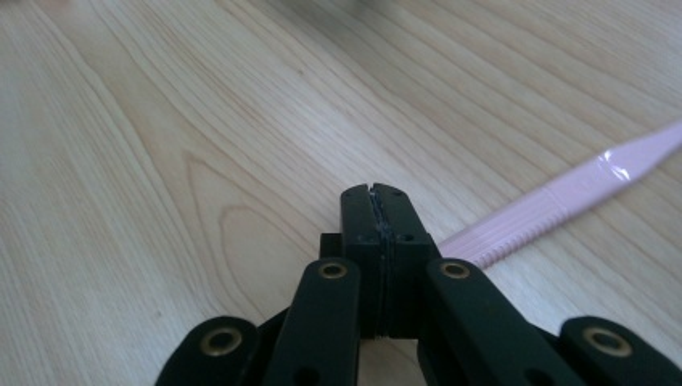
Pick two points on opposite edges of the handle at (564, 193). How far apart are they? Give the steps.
True size ≈ 1.2 cm
Endpoints: (557, 179), (576, 214)
Apparent size = √((576 − 557)² + (214 − 179)²) = 40 px
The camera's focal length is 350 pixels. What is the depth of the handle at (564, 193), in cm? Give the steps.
Distance = focal length × true size / apparent size = 350 × 1.2 / 40 = 10.5 cm
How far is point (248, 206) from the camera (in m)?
0.126
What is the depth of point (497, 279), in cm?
10.4
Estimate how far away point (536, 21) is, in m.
0.139
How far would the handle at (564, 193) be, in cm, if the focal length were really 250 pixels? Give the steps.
Distance = focal length × true size / apparent size = 250 × 1.2 / 40 = 7.5 cm
